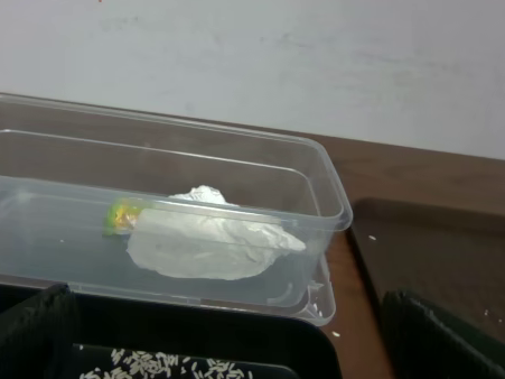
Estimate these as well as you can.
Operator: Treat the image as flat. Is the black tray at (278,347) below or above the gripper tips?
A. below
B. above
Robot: A
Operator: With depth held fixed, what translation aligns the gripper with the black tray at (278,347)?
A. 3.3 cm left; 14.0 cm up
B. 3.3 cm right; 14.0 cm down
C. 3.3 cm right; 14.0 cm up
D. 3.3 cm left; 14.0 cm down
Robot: B
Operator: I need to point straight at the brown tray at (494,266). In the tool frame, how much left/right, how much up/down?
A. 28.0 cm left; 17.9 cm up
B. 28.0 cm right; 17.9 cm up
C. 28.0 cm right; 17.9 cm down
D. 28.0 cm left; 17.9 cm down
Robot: C
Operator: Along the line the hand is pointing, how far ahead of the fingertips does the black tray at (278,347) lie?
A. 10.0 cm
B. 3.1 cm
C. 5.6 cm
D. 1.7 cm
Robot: A
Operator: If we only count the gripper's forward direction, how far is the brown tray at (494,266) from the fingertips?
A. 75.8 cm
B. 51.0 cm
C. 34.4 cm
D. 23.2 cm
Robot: D
